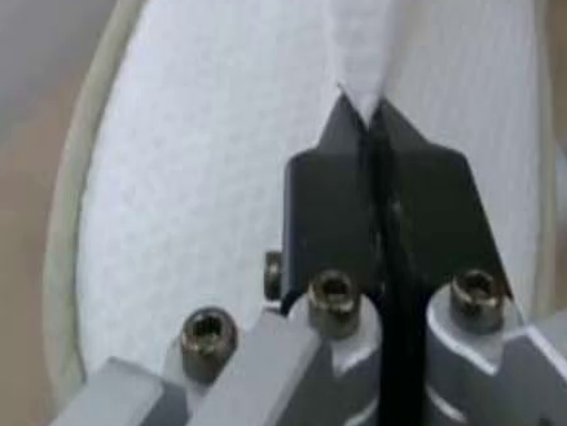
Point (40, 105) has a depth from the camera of 121.1 cm.
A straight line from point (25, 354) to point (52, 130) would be 50.3 cm long.
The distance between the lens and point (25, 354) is 67.3 cm.
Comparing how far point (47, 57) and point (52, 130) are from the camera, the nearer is point (52, 130).
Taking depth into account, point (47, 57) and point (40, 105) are 24.6 cm apart.
